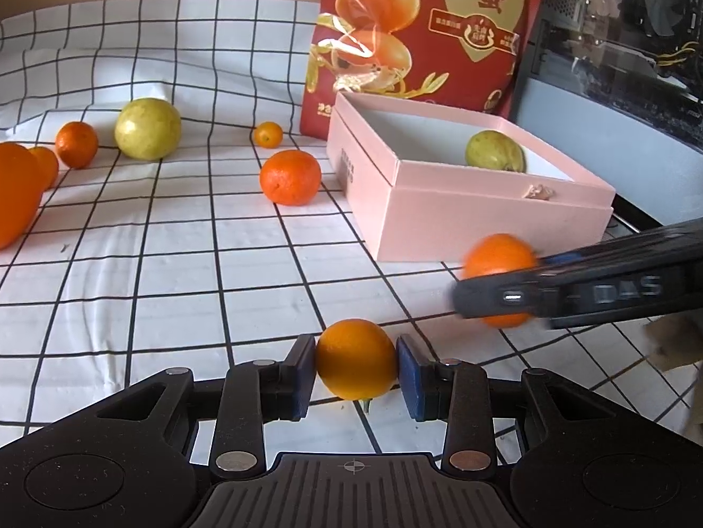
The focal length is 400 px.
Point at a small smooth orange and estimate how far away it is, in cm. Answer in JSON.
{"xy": [356, 358], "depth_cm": 13.3}
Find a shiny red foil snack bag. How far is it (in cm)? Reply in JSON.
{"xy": [431, 6], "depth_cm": 36.1}
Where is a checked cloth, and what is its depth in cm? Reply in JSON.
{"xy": [139, 282], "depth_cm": 19.9}
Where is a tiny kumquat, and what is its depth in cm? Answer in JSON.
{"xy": [267, 133], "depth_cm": 39.0}
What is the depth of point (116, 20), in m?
0.35
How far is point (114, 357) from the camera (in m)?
0.15
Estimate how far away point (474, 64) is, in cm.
39.8
